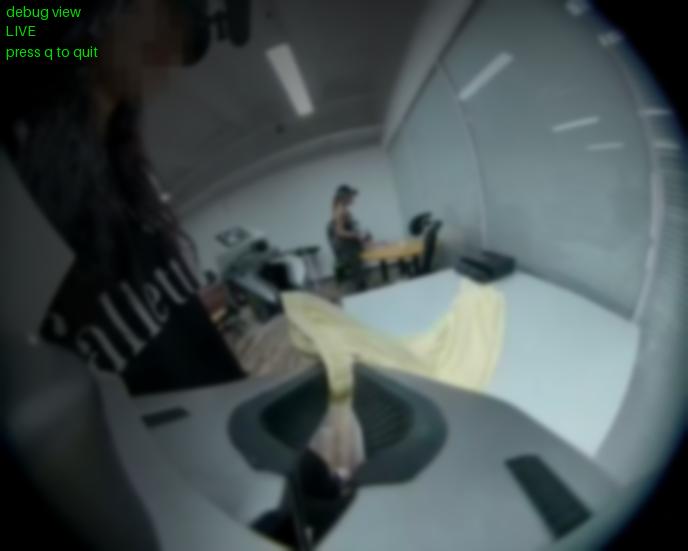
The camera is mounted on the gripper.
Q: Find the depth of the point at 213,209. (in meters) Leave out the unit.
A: 3.19
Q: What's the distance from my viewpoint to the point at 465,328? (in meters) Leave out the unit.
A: 0.43
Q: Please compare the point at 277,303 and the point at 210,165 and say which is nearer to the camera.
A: point at 277,303
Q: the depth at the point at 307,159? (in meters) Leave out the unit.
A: 2.85
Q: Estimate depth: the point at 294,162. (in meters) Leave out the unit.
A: 2.86
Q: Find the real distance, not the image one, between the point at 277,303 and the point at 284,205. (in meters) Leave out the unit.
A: 3.60
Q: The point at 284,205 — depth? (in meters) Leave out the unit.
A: 3.14
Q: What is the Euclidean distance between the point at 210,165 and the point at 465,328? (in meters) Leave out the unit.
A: 4.80
